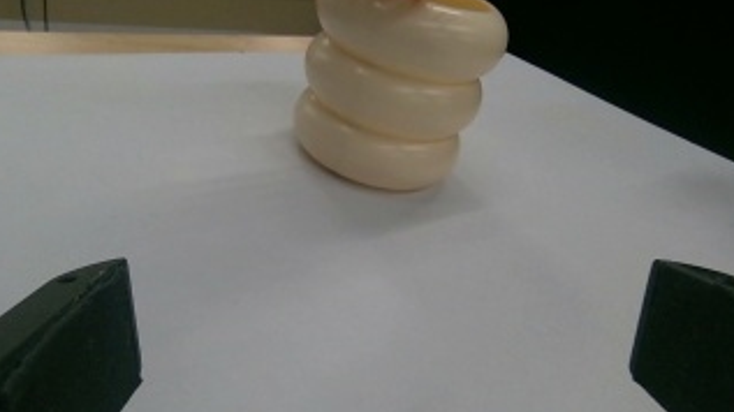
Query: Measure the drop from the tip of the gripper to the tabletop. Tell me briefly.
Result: The tips are 7.2 centimeters up.
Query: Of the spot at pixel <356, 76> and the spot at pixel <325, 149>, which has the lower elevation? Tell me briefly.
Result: It's the spot at pixel <325, 149>.
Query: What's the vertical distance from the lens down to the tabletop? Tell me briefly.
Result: It's 14.0 centimeters up.
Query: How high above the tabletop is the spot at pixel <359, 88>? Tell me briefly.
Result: Its height is 5.5 centimeters.
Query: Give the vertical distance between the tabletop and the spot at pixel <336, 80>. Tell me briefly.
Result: Its height is 5.3 centimeters.
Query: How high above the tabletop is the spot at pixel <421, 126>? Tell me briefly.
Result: Its height is 4.4 centimeters.
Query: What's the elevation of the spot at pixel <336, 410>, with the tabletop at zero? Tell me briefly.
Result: Its height is 0.0 centimeters.
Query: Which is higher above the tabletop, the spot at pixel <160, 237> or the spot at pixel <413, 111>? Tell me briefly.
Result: It's the spot at pixel <413, 111>.
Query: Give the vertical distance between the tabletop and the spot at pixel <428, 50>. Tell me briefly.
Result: Its height is 8.2 centimeters.
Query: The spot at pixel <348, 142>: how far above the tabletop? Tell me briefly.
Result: It's 2.6 centimeters up.
